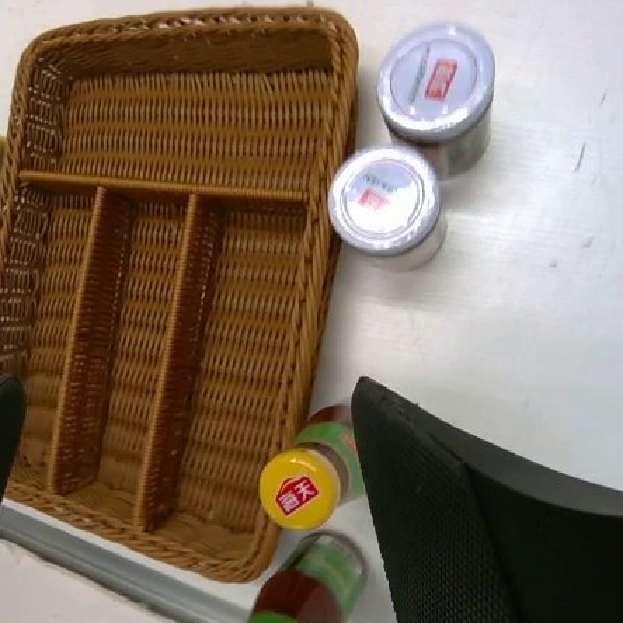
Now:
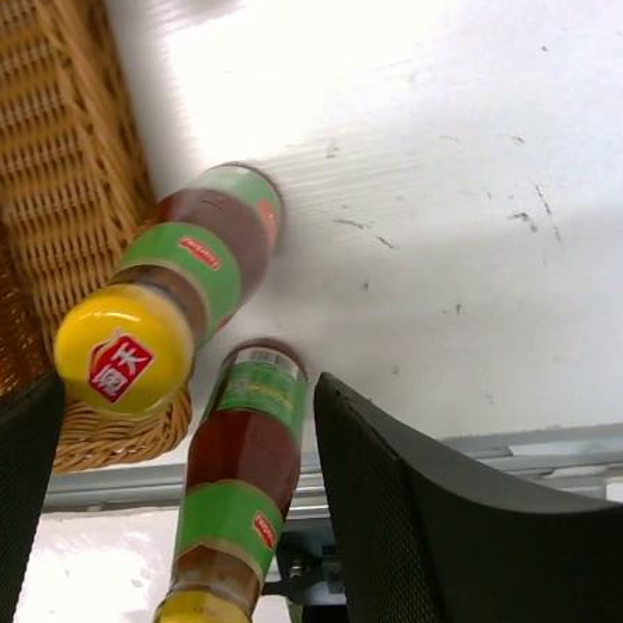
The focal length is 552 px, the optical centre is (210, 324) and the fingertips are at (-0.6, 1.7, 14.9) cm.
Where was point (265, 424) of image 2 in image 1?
[326, 595]
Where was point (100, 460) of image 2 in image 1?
[184, 564]
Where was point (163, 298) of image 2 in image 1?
[330, 463]
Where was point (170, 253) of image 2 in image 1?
[333, 441]
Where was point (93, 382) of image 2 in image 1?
[278, 499]
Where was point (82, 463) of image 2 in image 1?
[172, 559]
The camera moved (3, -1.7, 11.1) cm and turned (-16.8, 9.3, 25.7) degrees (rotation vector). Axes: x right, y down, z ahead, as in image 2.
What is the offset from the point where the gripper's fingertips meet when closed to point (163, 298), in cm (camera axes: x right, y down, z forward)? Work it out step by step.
In image 1: (330, 463)
Lens distortion: small
With the camera's turn undone = (330, 463) rotated by (16.8, -9.3, -25.7) degrees = (250, 259)
Disparity in x = 250 - 163 = 87 px
Pixels from centre = 250 - 210 = 40 px
Depth = (focal length * move right - pixels from centre * move ahead) / disparity = (552 * 3 - 40 * 11.1) / 87 = (1656 - 444) / 87 = 1212 / 87 = 13.9 cm
Right of the camera = (x - centre x) * depth / focal length = (163 - 210) * 13.9 / 552 = -1.2 cm
Down from the camera = (y - centre y) * depth / focal length = (298 - 324) * 13.9 / 552 = -0.7 cm
Offset = (right, down, depth) - fingertips = (-1.2, -0.7, 13.9) - (-0.6, 1.7, 14.9) = (-0.6, -2.4, -1.0) cm
Is that point where the fingertips would close? no
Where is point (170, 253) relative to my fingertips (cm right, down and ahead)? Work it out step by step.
In image 1: (333, 441)
Lens distortion: small
With the camera's turn undone = (333, 441) rotated by (16.8, -9.3, -25.7) degrees = (245, 238)
Disparity in x = 245 - 170 = 75 px
Pixels from centre = 245 - 210 = 35 px
Depth = (focal length * move right - pixels from centre * move ahead) / disparity = (552 * 3 - 35 * 11.1) / 75 = (1656 - 388.5) / 75 = 1267.5 / 75 = 16.9 cm
Right of the camera = (x - centre x) * depth / focal length = (170 - 210) * 16.9 / 552 = -1.2 cm
Down from the camera = (y - centre y) * depth / focal length = (253 - 324) * 16.9 / 552 = -2.2 cm
Offset = (right, down, depth) - fingertips = (-1.2, -2.2, 16.9) - (-0.6, 1.7, 14.9) = (-0.6, -3.9, 2.0) cm
Is that point where the fingertips would close? no
